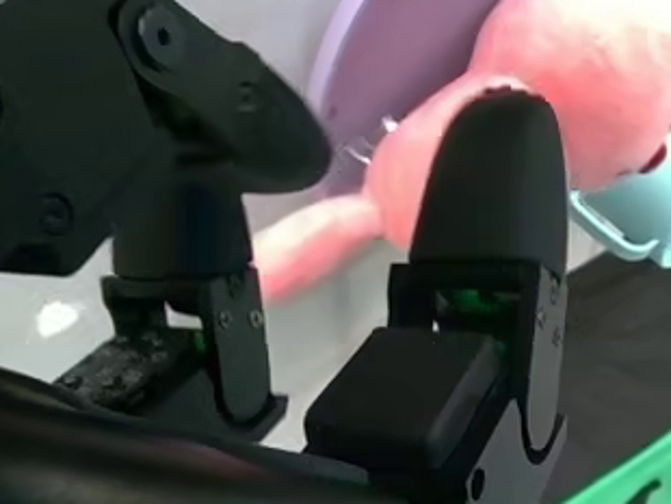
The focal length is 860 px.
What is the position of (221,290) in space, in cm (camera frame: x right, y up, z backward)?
(-1.8, -0.7, -14.3)

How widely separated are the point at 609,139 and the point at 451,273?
0.868ft

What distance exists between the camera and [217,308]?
14.1 cm

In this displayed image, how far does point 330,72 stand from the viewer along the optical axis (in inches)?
14.74

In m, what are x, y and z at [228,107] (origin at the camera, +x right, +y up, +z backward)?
(-0.013, 0.018, -0.109)

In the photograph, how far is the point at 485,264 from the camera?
134 millimetres

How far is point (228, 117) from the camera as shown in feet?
0.356

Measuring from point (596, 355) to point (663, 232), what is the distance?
526 millimetres

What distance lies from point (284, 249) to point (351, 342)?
6.28 inches

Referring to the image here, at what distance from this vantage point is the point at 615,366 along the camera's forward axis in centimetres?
101.7

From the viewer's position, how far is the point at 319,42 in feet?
1.211

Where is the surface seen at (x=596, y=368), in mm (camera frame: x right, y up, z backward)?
(319, -143, -1011)

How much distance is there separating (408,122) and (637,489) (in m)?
0.870

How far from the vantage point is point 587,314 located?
1.053 m

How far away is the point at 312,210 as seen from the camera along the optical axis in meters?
0.399

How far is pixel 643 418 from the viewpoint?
0.985 metres
